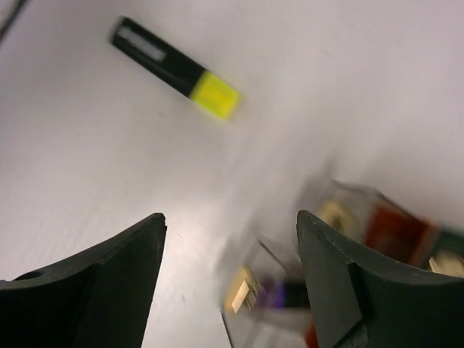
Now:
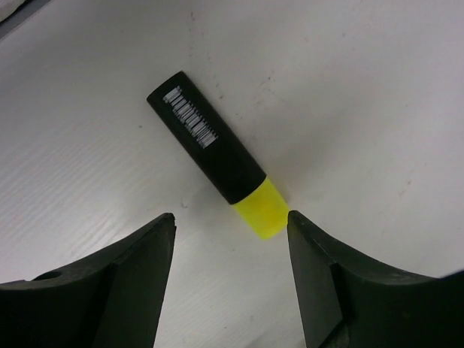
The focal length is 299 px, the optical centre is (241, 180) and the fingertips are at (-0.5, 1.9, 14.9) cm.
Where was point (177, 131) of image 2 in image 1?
[137, 56]
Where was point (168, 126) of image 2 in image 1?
[129, 55]
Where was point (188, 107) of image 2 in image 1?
[139, 38]
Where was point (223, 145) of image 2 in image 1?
[173, 59]
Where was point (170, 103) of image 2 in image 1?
[126, 39]
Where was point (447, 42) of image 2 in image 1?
out of view
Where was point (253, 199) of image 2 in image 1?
[205, 90]
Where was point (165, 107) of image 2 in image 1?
[123, 41]
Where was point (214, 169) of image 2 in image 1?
[172, 75]
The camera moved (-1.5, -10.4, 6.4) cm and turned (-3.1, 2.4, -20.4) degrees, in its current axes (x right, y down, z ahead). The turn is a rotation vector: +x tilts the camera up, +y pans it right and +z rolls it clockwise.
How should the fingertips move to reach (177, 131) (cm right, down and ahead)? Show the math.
Same point in image 1: (137, 56)
Lens distortion: small
With the camera's turn undone = (137, 56) rotated by (3.1, -2.4, 20.4) degrees = (175, 3)
Shift in y = 3 - 131 = -128 px
Pixels from centre = 3 - 180 = -177 px
Depth = (focal length · move down - pixels from centre · move ahead) / shift = (299 · (-10.4) - (-177) · 6.4) / (-128) = (-3109.6 - (-1132.8)) / (-128) = -1976.8 / (-128) = 15.4 cm
Right of the camera = (x - centre x) · depth / focal length = (177 - 241) · 15.4 / 299 = -3.3 cm
Down from the camera = (y - centre y) · depth / focal length = (131 - 180) · 15.4 / 299 = -2.5 cm
From the fingertips = (right, down, depth) - fingertips = (-3.3, -2.5, 15.4) - (-0.5, 1.9, 14.9) = (-2.8, -4.4, 0.5) cm
Between the fingers? no
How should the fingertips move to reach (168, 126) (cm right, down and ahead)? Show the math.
Same point in image 1: (129, 55)
Lens distortion: small
With the camera's turn undone = (129, 55) rotated by (3.1, -2.4, 20.4) degrees = (167, -1)
Shift in y = -1 - 126 = -127 px
Pixels from centre = -1 - 180 = -181 px
Depth = (focal length · move down - pixels from centre · move ahead) / shift = (299 · (-10.4) - (-181) · 6.4) / (-127) = (-3109.6 - (-1158.4)) / (-127) = -1951.2 / (-127) = 15.4 cm
Right of the camera = (x - centre x) · depth / focal length = (168 - 241) · 15.4 / 299 = -3.8 cm
Down from the camera = (y - centre y) · depth / focal length = (126 - 180) · 15.4 / 299 = -2.8 cm
From the fingertips = (right, down, depth) - fingertips = (-3.8, -2.8, 15.4) - (-0.5, 1.9, 14.9) = (-3.3, -4.7, 0.5) cm
Between the fingers? no
